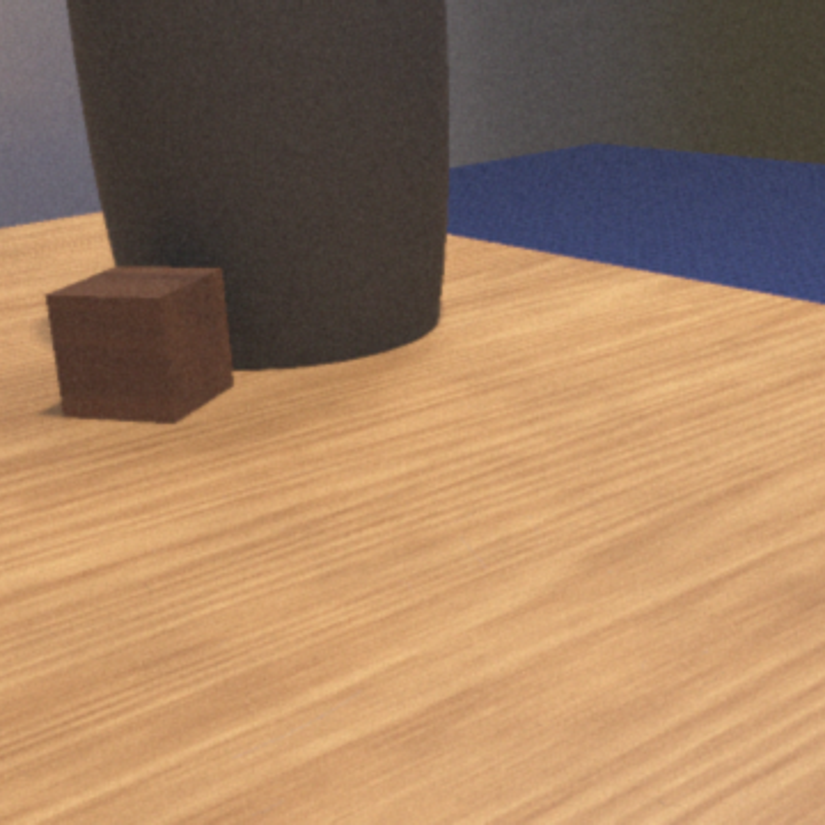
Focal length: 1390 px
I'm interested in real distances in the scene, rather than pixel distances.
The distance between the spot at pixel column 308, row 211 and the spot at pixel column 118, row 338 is 7.0 centimetres.
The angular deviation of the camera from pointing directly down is 72 degrees.
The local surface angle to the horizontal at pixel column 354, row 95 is 88 degrees.
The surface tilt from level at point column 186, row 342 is 90 degrees.
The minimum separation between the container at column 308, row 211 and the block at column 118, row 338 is 1.0 centimetres.
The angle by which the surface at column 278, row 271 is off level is 83 degrees.
